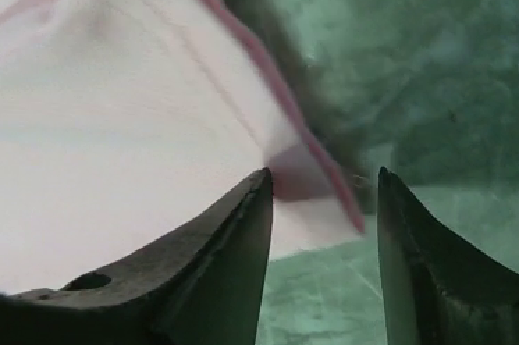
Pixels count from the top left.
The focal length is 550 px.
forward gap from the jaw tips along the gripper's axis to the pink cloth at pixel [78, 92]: 2.8 cm
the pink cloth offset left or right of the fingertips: left 7.4 cm
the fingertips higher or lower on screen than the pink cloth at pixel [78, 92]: lower
